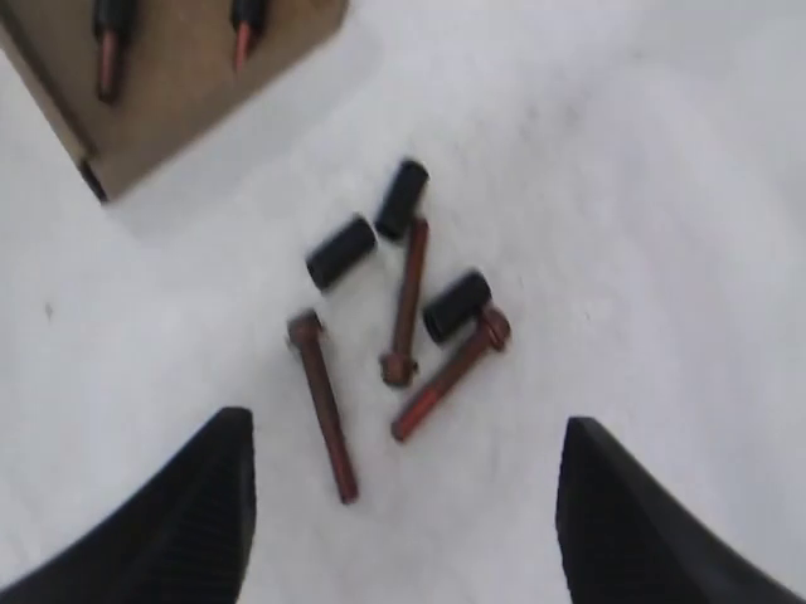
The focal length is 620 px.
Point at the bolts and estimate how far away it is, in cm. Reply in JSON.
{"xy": [323, 407], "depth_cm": 24.6}
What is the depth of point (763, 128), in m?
0.335
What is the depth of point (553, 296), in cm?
28.7
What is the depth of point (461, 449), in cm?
26.2
